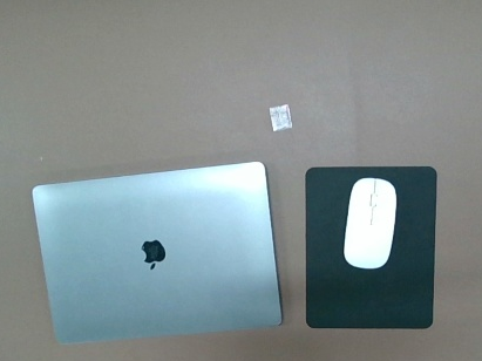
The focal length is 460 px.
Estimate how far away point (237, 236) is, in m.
0.573
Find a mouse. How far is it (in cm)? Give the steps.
Location: (371, 213)
Edge pixels: (364, 269), (376, 178)
Span in pixels = sqrt((376 - 364)^2 + (269 - 178)^2) = 92 px
Real span: about 11.6 cm
Distance from the camera = focal length * real span / span in pixels = 460 * 11.6 / 92 = 58.0 cm
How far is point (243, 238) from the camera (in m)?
0.573
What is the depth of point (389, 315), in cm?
58.6
